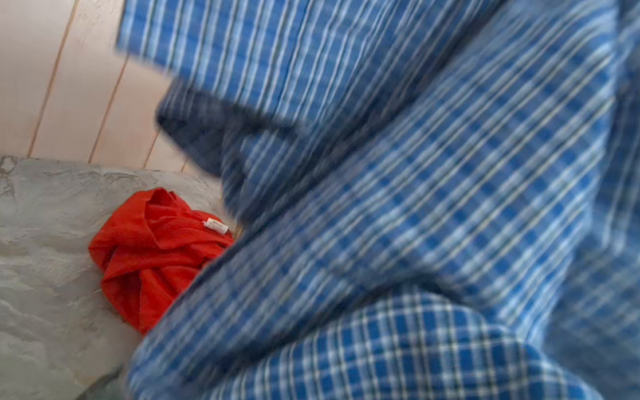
(1) So which is further, the red cloth near 151,257 or point 419,23?
Solution: The farther one is the red cloth near 151,257.
(2) Distance of the small white label near 214,225 from the lens?
Solution: Roughly 43.9cm.
(3) Which one's further back, point 74,107 or point 576,67?
Solution: Point 74,107 is further.
(4) Between point 183,189 and point 440,11, what's closest to the camera?
Solution: Point 440,11 sits closer.
(5) Depth of point 47,213 from the viewer?
Solution: 39.8cm or so.
(6) Camera-to-point 38,253 range?
Solution: I'd say 36.1cm.
